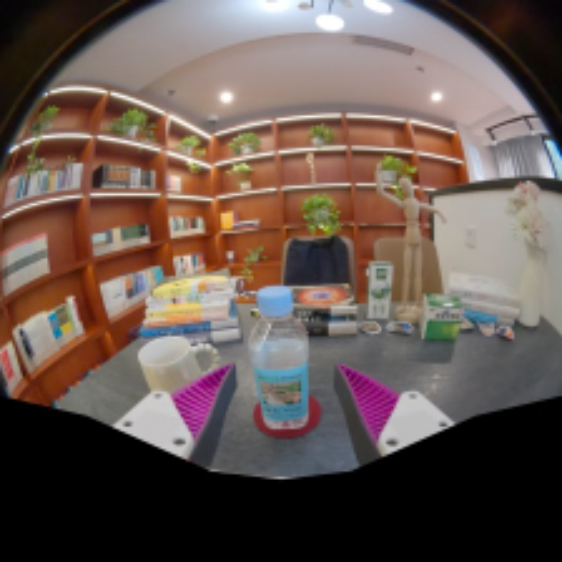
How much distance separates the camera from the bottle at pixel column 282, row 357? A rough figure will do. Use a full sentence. The estimated depth of the bottle at pixel column 282, row 357 from the camera is 18 cm.
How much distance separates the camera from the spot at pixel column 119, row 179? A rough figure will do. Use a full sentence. The estimated depth of the spot at pixel column 119, row 179 from the camera is 112 cm.
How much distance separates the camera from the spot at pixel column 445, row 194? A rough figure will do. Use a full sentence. The estimated depth of the spot at pixel column 445, row 194 from the camera is 91 cm.
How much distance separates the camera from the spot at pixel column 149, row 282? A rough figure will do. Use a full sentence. The estimated depth of the spot at pixel column 149, row 282 from the camera is 154 cm.
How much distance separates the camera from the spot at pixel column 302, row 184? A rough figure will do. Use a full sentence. The estimated depth of the spot at pixel column 302, row 184 from the camera is 217 cm.
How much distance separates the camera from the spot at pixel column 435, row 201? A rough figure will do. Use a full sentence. The estimated depth of the spot at pixel column 435, row 201 from the camera is 104 cm.
